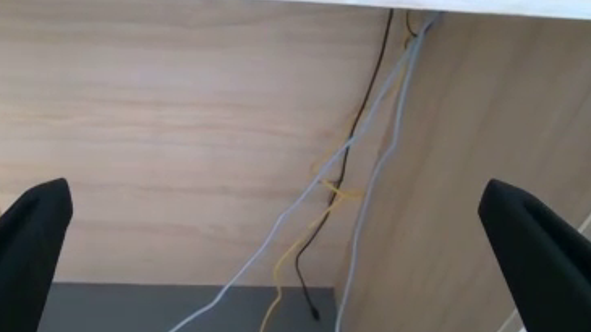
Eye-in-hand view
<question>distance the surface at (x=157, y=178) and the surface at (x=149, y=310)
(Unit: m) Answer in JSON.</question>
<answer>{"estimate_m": 0.349}</answer>
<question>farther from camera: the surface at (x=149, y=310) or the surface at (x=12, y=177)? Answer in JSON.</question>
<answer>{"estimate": "surface at (x=149, y=310)"}</answer>
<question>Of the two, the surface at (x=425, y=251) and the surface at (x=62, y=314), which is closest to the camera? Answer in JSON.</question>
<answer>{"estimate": "surface at (x=425, y=251)"}</answer>
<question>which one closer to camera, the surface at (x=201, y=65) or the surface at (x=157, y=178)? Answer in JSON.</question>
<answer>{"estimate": "surface at (x=201, y=65)"}</answer>
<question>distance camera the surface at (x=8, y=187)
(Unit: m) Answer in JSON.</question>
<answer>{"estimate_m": 1.027}</answer>
